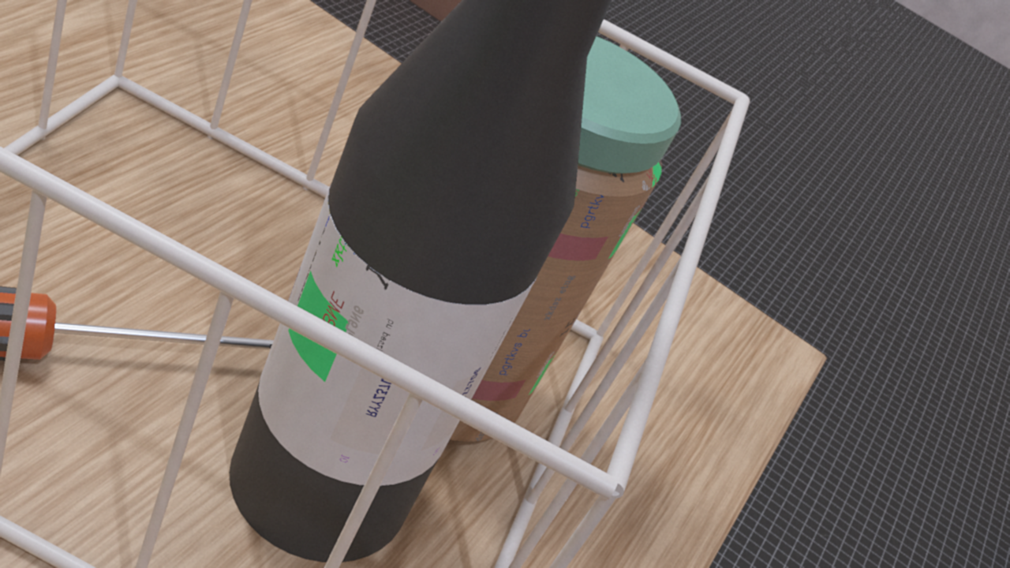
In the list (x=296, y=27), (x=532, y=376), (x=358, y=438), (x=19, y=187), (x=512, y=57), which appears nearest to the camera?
(x=512, y=57)

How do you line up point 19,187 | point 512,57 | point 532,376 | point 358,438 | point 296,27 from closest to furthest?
point 512,57 → point 358,438 → point 532,376 → point 19,187 → point 296,27

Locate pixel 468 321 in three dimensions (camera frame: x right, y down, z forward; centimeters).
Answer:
(-0.9, 1.0, 29.1)

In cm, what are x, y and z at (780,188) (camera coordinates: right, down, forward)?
(51.1, -17.8, 212.6)

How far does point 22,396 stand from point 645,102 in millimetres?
212

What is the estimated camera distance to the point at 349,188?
28.1cm

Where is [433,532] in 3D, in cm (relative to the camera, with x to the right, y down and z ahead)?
(-2.4, 8.2, 37.8)

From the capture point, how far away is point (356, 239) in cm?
28.3

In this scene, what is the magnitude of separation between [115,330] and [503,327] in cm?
14.3

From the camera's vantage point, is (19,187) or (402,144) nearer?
(402,144)

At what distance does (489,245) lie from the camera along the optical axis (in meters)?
0.274

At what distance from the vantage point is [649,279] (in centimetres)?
39.4

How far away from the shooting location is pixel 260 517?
0.349 m

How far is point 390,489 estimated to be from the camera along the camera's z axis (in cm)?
33.6

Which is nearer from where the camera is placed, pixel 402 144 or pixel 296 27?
pixel 402 144

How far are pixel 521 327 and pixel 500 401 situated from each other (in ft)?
0.123

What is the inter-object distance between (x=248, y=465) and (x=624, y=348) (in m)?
0.119

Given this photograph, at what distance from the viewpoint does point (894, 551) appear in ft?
4.944

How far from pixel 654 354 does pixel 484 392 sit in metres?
0.120

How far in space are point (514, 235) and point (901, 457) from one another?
152.5 cm

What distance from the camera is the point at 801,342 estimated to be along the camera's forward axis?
1.775 ft

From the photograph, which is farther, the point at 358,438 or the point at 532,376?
the point at 532,376

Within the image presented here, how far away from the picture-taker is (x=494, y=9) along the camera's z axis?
0.829 ft
